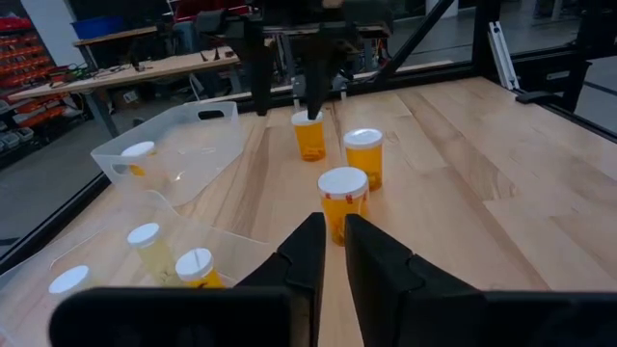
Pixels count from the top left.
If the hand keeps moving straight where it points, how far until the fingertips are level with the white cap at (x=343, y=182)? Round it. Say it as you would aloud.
Seventeen centimetres
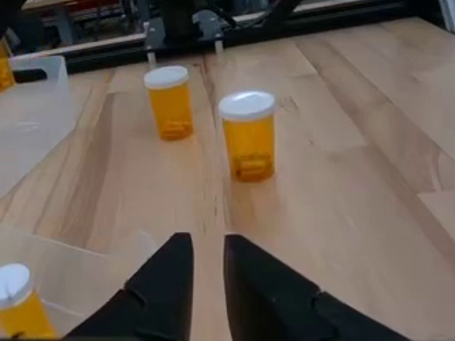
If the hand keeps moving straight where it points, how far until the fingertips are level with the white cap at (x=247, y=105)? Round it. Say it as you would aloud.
Twenty-six centimetres
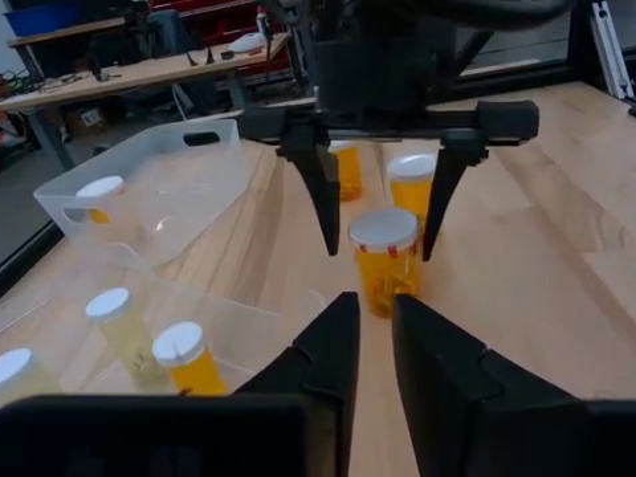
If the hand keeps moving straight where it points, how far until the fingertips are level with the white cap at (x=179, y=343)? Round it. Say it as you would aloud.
Nine centimetres
